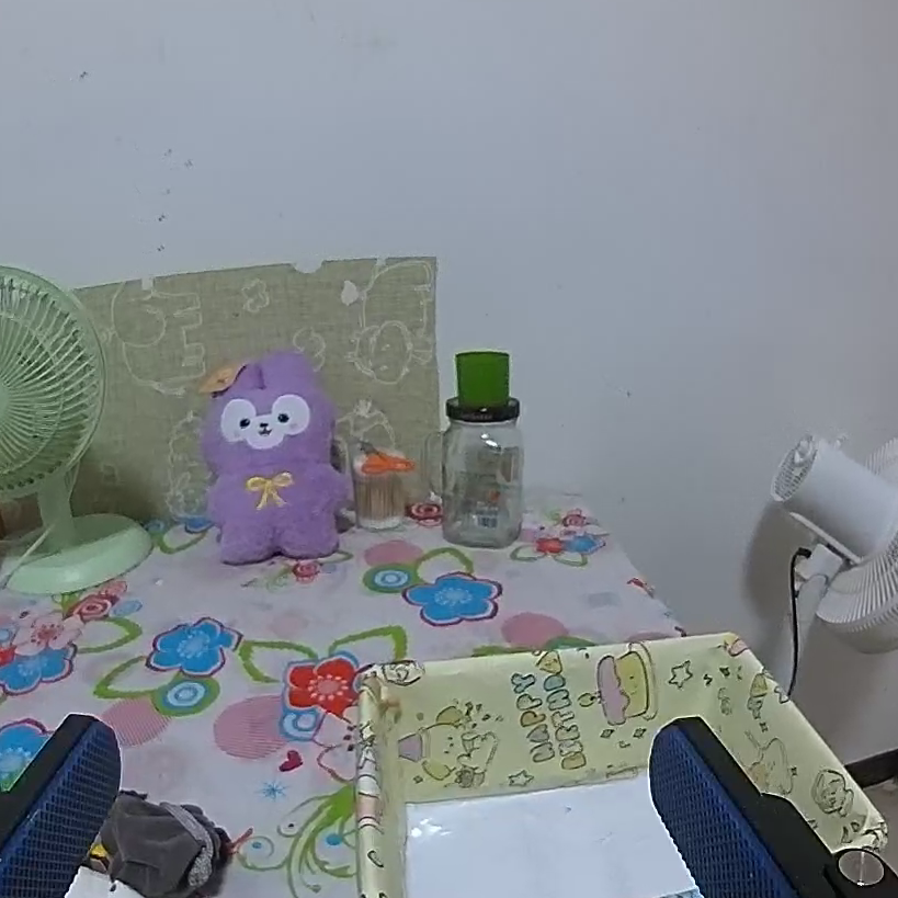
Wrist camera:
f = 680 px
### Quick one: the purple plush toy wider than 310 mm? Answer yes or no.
no

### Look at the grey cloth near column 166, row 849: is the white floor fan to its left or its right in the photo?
right

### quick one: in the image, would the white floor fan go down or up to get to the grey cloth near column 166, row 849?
down

